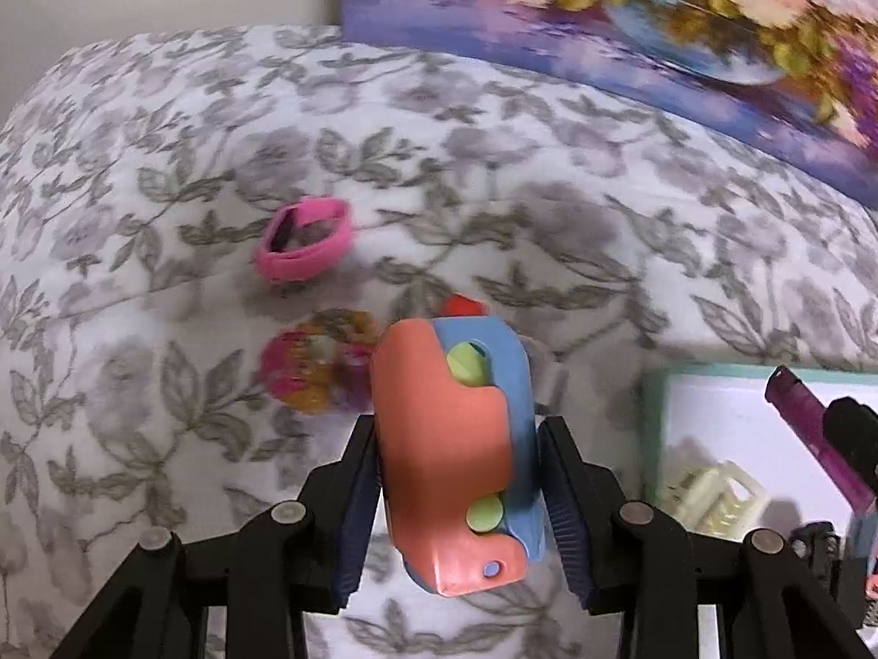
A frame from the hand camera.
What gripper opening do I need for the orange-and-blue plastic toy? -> Approx. 3.8 centimeters.
